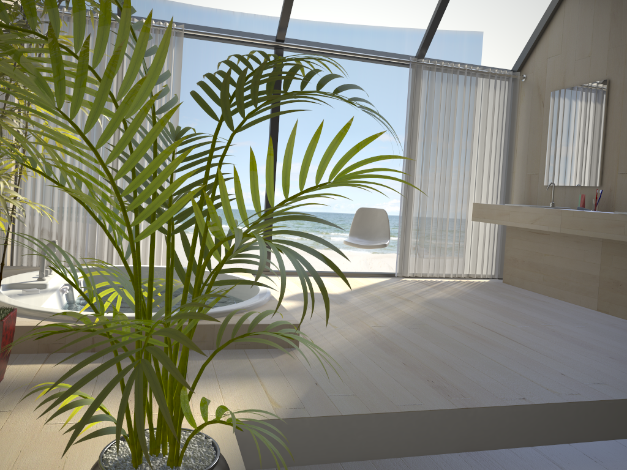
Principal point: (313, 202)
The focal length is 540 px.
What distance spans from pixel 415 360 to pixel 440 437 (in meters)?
0.60

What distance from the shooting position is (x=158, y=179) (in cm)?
97

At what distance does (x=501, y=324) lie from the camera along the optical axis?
3553mm

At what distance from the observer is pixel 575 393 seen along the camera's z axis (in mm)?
2336

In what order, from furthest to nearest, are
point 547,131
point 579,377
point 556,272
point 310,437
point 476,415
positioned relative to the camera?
point 547,131 → point 556,272 → point 579,377 → point 476,415 → point 310,437

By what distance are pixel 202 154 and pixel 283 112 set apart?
0.36 m

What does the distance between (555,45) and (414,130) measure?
1.50m

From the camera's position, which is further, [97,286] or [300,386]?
[300,386]

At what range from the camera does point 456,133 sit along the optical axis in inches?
208

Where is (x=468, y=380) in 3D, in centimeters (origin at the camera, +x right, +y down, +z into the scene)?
(69, 79, 242)

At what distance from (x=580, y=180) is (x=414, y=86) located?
1669 millimetres

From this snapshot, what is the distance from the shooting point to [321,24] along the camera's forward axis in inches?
601

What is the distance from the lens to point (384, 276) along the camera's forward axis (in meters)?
5.22

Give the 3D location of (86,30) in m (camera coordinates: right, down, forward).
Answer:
(-1.82, -1.38, 4.35)

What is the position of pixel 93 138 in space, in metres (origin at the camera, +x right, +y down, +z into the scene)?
(-1.78, -0.52, 4.39)

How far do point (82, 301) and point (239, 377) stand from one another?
1.57 m

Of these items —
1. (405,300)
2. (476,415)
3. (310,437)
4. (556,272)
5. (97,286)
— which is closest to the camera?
(97,286)

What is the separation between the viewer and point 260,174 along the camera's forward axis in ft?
49.8

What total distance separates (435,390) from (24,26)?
2092 mm

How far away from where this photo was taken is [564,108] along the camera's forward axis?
4.84 m

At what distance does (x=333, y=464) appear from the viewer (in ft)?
6.35

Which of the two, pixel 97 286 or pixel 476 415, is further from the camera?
pixel 476 415

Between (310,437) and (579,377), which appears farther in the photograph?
(579,377)
